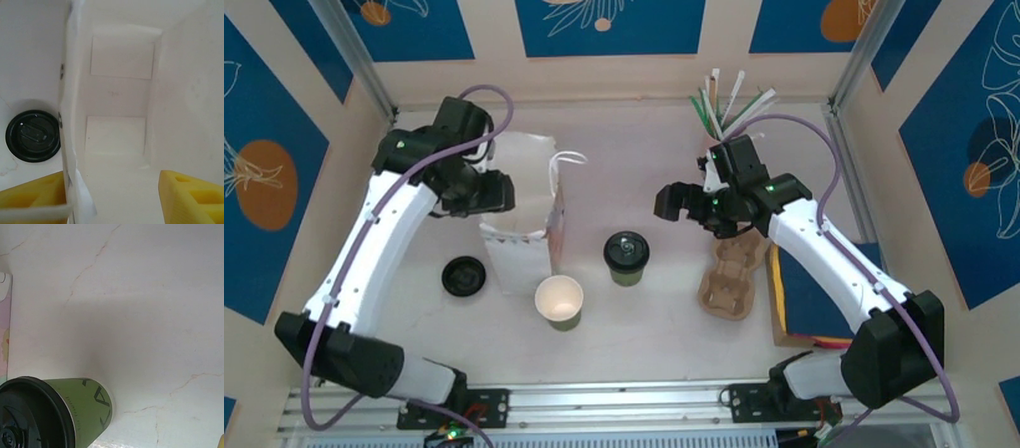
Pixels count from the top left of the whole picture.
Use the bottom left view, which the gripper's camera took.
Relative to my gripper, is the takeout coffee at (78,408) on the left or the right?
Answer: Left.
